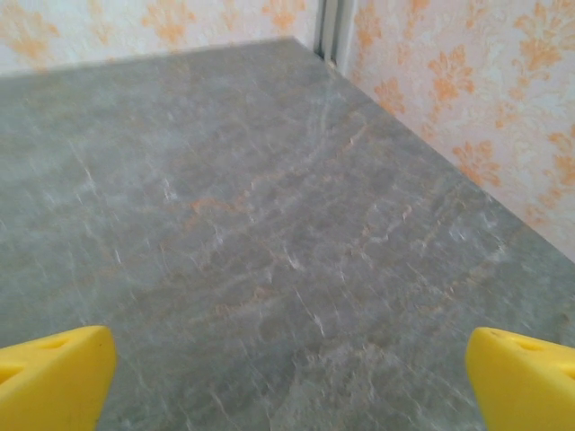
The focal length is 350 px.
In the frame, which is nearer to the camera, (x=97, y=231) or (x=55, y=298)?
(x=55, y=298)

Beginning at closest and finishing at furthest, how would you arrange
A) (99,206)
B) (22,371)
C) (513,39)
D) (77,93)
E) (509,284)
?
(22,371) → (509,284) → (99,206) → (513,39) → (77,93)

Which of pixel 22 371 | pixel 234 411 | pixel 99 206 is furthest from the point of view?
pixel 99 206

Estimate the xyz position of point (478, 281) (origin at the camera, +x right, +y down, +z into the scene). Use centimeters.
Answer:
(11.4, 4.2, 21.3)

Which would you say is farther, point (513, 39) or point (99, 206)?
point (513, 39)

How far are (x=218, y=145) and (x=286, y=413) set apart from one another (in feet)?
0.688

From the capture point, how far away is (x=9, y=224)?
22.3cm

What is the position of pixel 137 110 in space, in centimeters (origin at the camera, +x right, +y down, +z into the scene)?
(-14.3, -9.5, 32.4)

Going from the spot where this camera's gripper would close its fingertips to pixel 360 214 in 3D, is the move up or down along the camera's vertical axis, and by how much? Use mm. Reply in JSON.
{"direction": "up", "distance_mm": 34}

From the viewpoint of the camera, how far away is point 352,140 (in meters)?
0.310

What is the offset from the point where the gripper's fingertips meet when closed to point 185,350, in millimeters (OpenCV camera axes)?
(-53, 34, 81)

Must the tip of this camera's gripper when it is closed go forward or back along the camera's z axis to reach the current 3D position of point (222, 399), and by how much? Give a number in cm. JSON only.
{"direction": "forward", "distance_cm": 6.6}

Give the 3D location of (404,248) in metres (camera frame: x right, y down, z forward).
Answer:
(0.074, 0.023, 0.228)

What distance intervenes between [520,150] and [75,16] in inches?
17.50

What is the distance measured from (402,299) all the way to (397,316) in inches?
0.46

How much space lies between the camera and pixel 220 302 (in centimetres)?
19.4

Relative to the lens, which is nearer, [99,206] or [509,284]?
[509,284]

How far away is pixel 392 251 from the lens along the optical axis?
22.5 cm

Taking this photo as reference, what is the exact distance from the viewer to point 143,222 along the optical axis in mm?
231

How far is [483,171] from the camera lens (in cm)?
33.4

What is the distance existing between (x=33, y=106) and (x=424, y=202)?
353 mm

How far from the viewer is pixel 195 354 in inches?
6.82

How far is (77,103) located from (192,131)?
0.396ft

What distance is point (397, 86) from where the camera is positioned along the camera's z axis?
408mm

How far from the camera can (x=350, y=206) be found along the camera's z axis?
0.827 feet

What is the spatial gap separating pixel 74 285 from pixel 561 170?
0.346 m

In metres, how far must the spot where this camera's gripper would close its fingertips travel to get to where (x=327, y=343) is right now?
0.095
